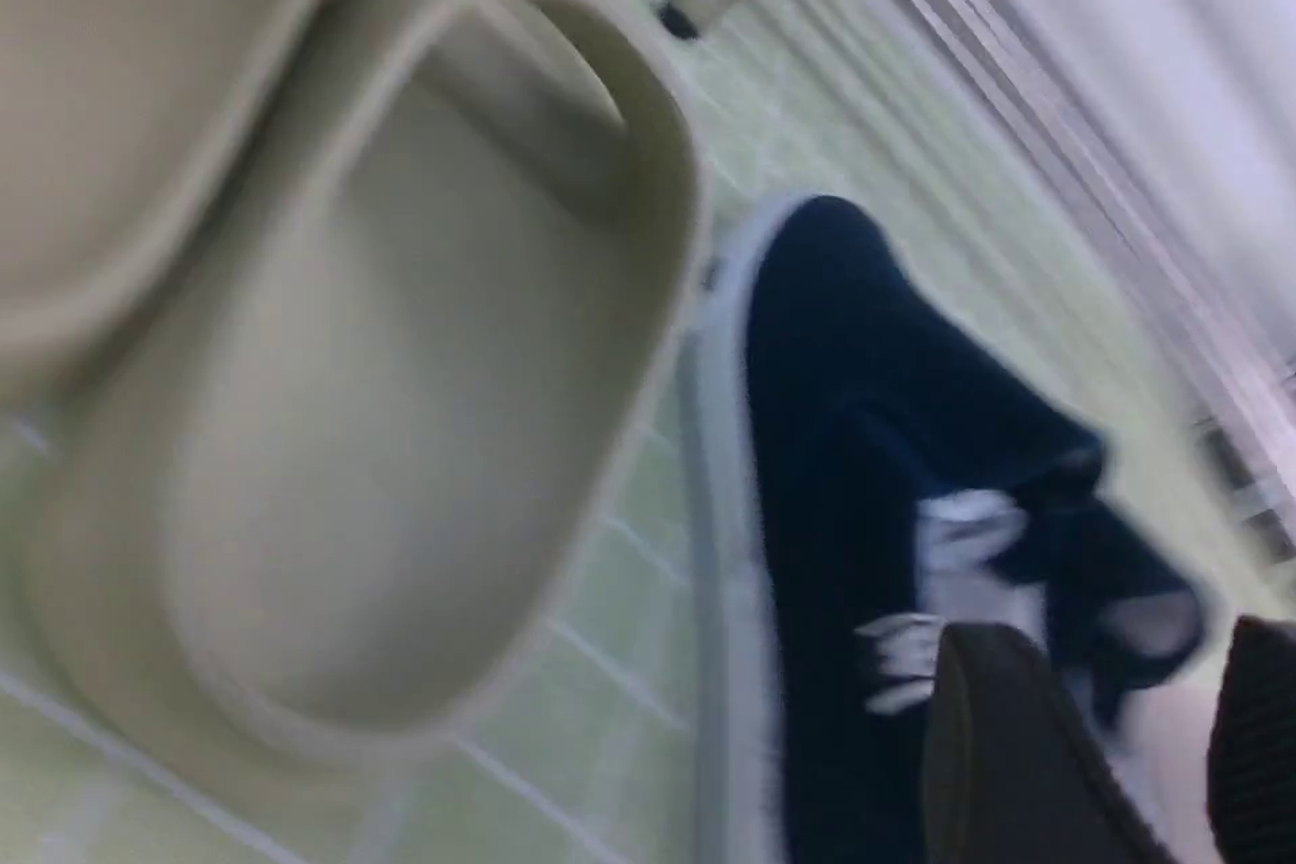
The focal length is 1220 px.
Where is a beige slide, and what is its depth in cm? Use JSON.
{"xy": [369, 406], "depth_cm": 22.8}
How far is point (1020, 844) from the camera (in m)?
0.08
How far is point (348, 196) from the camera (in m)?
0.25
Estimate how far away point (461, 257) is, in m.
0.27
